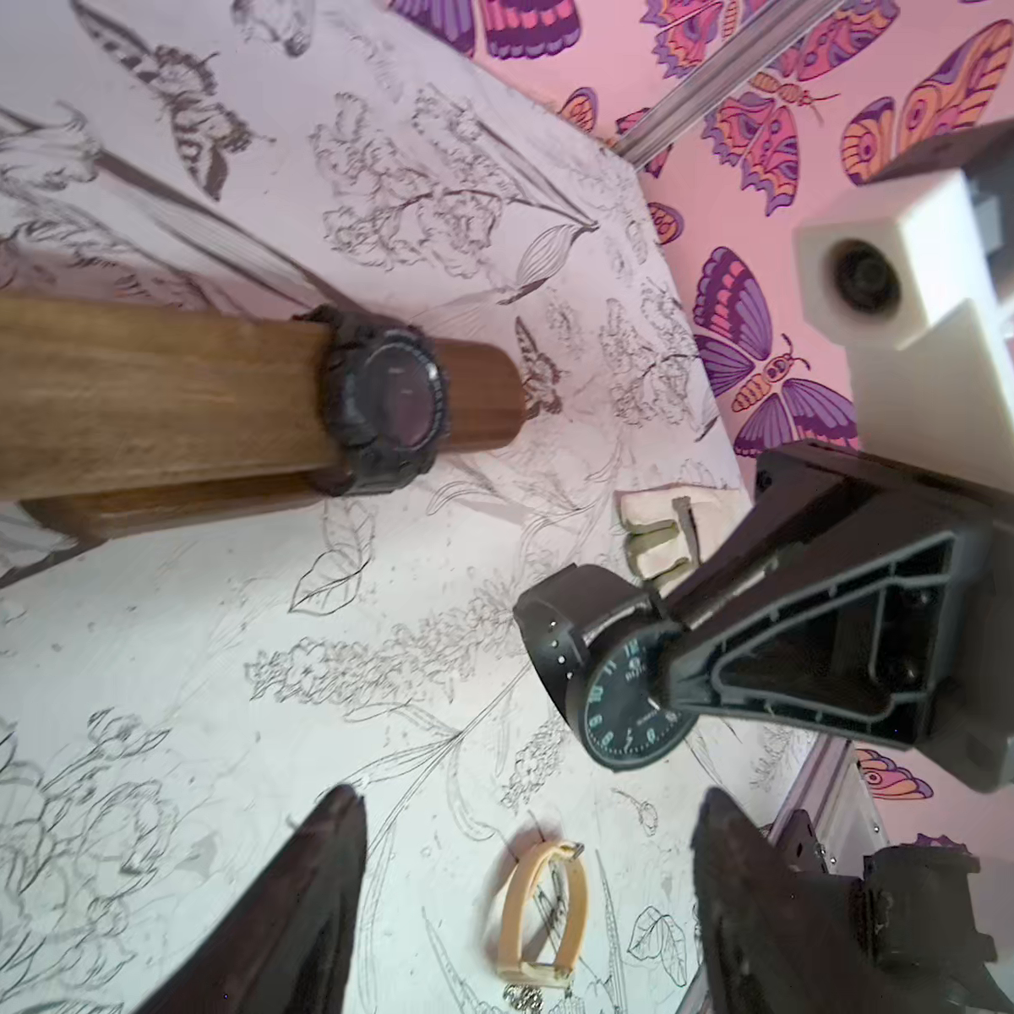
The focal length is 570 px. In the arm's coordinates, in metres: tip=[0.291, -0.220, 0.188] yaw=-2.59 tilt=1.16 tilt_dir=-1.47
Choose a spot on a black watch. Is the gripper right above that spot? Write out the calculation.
Black watch: at (383, 385)
Where the gripper would land: (184, 824)
Gap right in the image ~ 0.001 m
Gap up in the image ~ 0.129 m
Image right, in the arm's axes = (cos(yaw), sin(yaw)) = (cos(-2.59), sin(-2.59)) = (-0.852, -0.524)
Image up, in the arm's axes = (-sin(yaw), cos(yaw)) = (0.524, -0.852)
Move = gap right * image right + gap up * image up = 0.001 * (-0.852, -0.524) + 0.129 * (0.524, -0.852) = (0.067, -0.110) m
Target = tip + move = (0.291, -0.220) + (0.067, -0.110) = (0.358, -0.330) m
Distance to move = sqrt(0.067**2 + (-0.110)**2) = 0.129 m
Lined up (within 0.02 m)? 0.129 >= 0.02, so no
